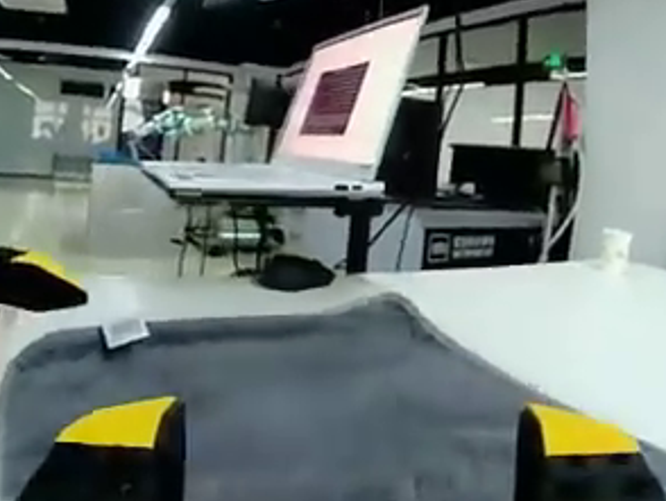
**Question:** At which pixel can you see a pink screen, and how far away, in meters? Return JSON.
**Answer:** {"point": [345, 98], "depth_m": 0.668}

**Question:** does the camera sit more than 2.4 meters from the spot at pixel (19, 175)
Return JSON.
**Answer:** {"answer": true}

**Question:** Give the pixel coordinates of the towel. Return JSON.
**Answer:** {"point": [334, 420]}

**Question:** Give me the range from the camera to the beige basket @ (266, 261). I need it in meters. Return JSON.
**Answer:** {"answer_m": null}

